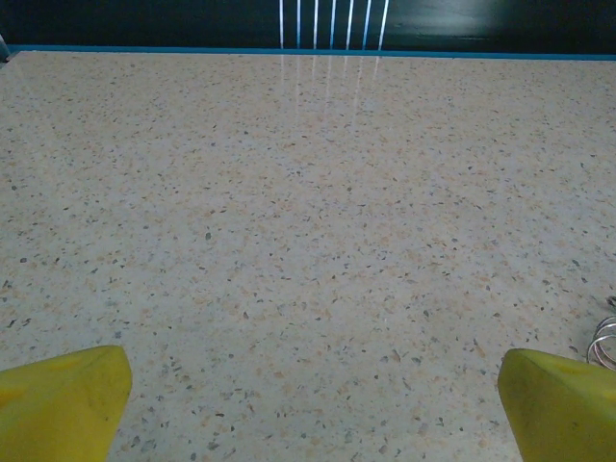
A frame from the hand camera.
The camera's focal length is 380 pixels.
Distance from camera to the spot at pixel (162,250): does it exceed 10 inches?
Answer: no
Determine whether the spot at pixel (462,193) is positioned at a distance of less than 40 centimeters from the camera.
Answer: yes
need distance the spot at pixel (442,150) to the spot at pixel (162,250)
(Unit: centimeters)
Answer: 20.9
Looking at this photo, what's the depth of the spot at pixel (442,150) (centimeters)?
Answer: 28.1
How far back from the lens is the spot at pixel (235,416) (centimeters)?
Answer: 15.3
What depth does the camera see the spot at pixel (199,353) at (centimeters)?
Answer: 17.1
